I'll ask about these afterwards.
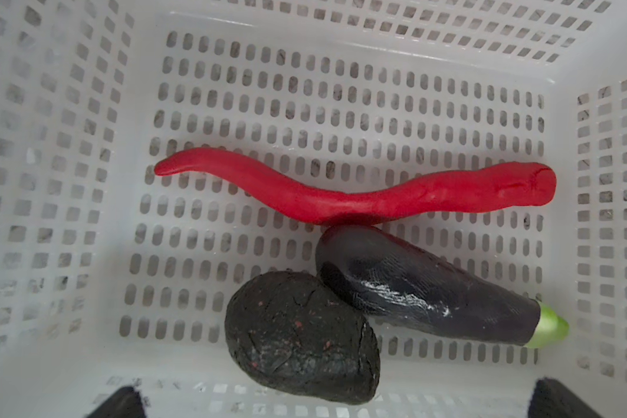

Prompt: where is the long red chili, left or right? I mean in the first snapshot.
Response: right

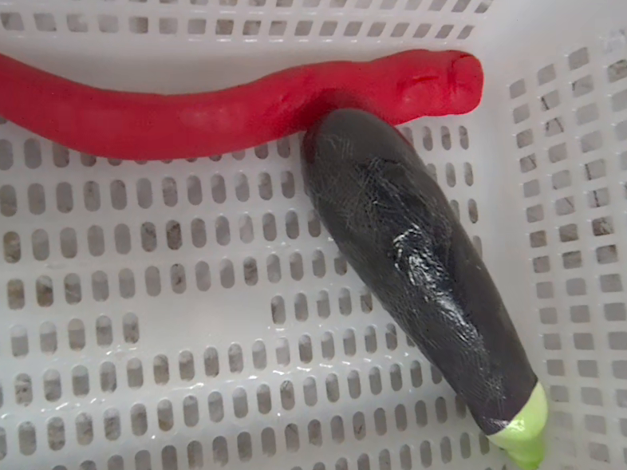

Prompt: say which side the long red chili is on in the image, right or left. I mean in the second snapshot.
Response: left

